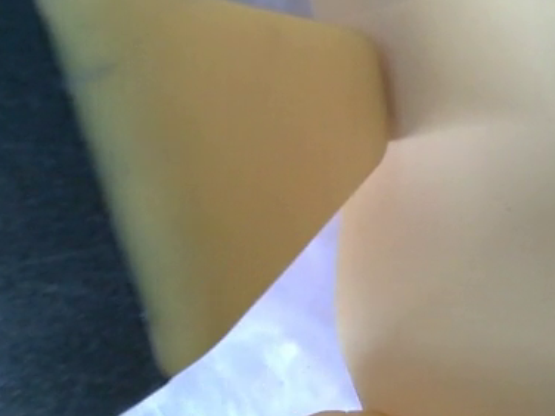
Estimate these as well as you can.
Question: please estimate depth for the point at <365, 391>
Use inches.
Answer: 3.8 inches.

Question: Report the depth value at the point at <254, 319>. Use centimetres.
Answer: 12.2 centimetres.

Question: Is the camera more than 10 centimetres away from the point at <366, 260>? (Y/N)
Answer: N.

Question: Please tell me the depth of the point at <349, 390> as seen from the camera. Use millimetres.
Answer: 100 millimetres.

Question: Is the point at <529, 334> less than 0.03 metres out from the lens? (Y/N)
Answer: N.

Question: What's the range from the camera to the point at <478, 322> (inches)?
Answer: 2.8 inches.

